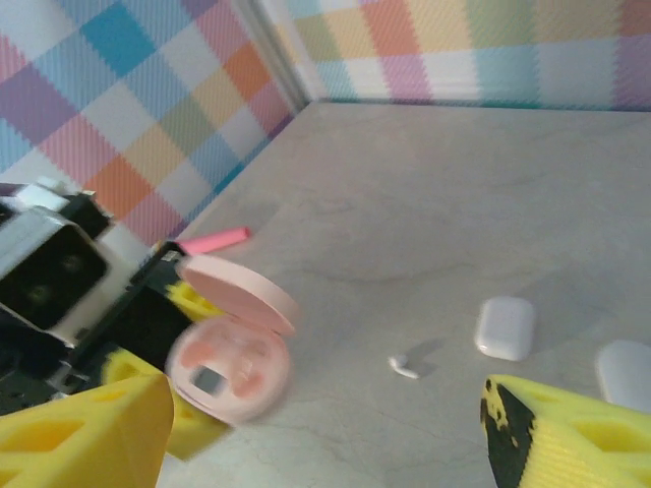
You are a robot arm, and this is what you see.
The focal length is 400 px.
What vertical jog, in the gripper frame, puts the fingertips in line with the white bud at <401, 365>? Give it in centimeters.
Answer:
Down by 20.2 centimeters.
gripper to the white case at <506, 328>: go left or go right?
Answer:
Right.
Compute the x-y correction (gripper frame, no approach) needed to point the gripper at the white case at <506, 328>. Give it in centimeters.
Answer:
Right by 16.0 centimeters, then down by 14.7 centimeters.
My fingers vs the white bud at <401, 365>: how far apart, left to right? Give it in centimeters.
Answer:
Right by 7.5 centimeters.
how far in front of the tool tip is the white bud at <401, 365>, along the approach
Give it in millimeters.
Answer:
Around 228 millimeters.
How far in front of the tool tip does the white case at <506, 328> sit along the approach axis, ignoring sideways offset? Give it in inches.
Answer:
Around 8.4 inches.
